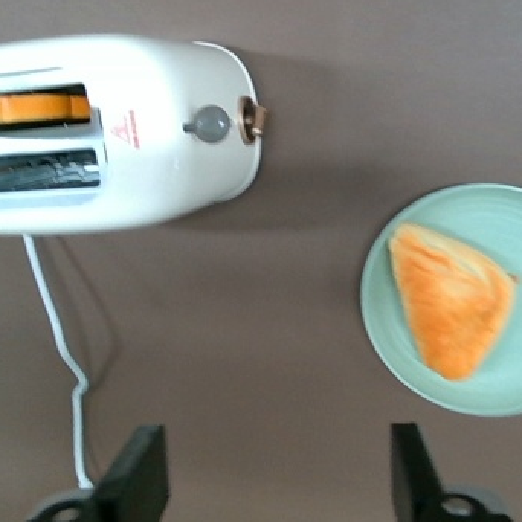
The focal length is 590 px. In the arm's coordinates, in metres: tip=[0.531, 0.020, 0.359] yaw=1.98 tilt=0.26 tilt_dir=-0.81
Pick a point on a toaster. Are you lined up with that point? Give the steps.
Toaster: pixel (165, 145)
Where the gripper would land: (414, 204)
Offset right in the picture ≈ -0.141 m
Offset up in the picture ≈ 0.060 m
Picture right, in the arm's axes = (cos(yaw), sin(yaw)) = (cos(1.98), sin(1.98)) = (-0.398, 0.917)
Picture up, in the arm's axes = (-sin(yaw), cos(yaw)) = (-0.917, -0.398)
Move = offset right · picture right + offset up · picture up = -0.141 · (-0.398, 0.917) + 0.060 · (-0.917, -0.398) = (0.001, -0.153) m
Target = tip + move = (0.531, 0.020) + (0.001, -0.153) = (0.532, -0.133) m
Length of the move = √(0.001² + (-0.153)²) = 0.153 m
Lined up (within 0.02 m)? 0.153 ≥ 0.02, so no
